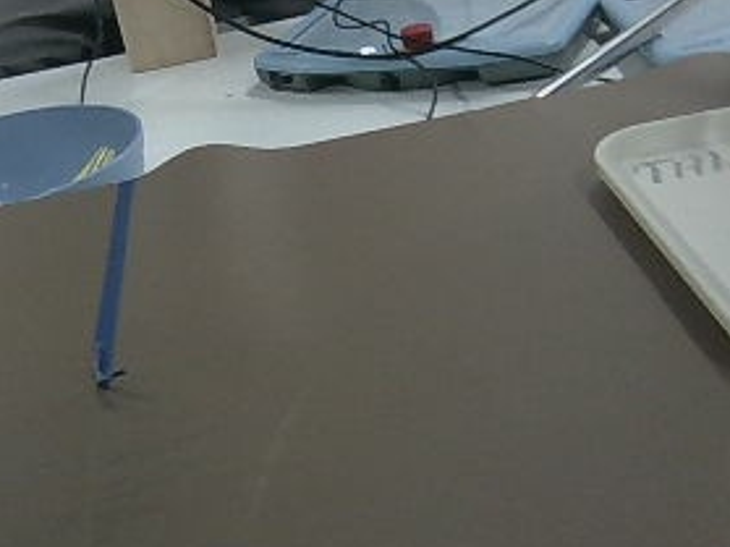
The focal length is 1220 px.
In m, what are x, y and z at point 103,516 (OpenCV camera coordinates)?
(-0.090, 0.084, 0.414)

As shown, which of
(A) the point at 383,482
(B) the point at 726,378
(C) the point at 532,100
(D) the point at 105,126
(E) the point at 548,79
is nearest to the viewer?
(A) the point at 383,482

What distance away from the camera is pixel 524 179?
611 mm

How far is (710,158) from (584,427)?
0.727ft

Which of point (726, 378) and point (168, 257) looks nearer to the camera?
point (726, 378)

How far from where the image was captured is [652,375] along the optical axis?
0.443 meters

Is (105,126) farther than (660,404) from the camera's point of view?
Yes

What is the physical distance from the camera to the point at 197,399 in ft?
1.554

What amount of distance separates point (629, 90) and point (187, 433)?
0.361 m

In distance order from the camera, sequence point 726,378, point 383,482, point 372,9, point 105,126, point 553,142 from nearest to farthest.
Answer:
point 383,482, point 726,378, point 553,142, point 105,126, point 372,9

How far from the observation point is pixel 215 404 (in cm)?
46.8

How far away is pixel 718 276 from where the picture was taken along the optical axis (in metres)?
0.495

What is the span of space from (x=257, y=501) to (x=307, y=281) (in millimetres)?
157

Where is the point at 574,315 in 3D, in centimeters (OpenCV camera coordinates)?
(8.2, 1.6, 48.8)

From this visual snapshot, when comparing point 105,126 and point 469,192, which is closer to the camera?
point 469,192

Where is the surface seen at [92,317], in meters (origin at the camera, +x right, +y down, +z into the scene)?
(-0.125, 0.020, 0.550)

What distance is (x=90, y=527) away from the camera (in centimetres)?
40.9

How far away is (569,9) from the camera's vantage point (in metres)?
1.099

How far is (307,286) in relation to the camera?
543 mm

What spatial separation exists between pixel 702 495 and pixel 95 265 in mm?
330

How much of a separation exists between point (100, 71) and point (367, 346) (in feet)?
2.937

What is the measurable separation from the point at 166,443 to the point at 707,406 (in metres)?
0.191

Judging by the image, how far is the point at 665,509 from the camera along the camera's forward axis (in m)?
0.378
